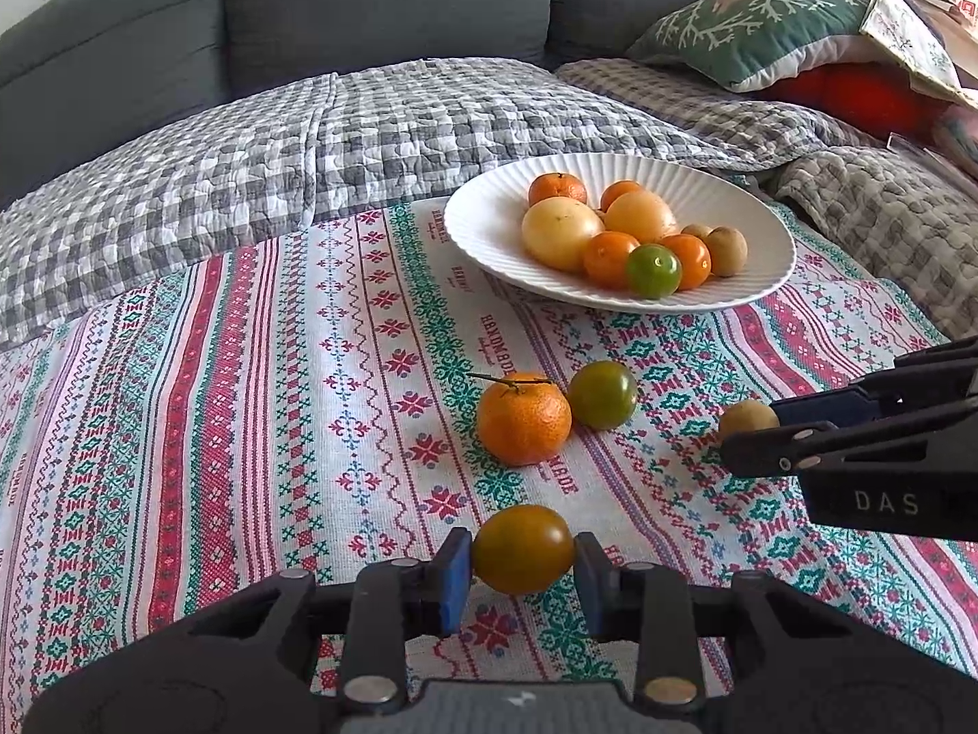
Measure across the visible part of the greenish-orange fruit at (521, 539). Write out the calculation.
Real span ≈ 2.7 cm
Edge pixels: (519, 505), (526, 594)
Span in pixels = √((526 - 519)² + (594 - 505)²) = 89 px
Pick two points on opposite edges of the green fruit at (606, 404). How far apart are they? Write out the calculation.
Real span ≈ 3.0 cm
Edge pixels: (591, 362), (615, 429)
Span in pixels = √((615 - 591)² + (429 - 362)²) = 71 px
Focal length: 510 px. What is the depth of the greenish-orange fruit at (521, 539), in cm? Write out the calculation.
Distance = focal length · real span / span in pixels = 510 · 2.7 / 89 = 15.5 cm
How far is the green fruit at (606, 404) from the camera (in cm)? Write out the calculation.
Distance = focal length · real span / span in pixels = 510 · 3.0 / 71 = 21.5 cm
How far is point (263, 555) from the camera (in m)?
0.173
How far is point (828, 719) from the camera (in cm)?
4.6
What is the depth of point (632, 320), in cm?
25.9
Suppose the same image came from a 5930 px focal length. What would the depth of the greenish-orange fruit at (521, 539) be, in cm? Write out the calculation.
Distance = focal length · real span / span in pixels = 5930 · 2.7 / 89 = 179.9 cm
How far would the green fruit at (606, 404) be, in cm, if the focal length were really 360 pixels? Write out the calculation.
Distance = focal length · real span / span in pixels = 360 · 3.0 / 71 = 15.2 cm
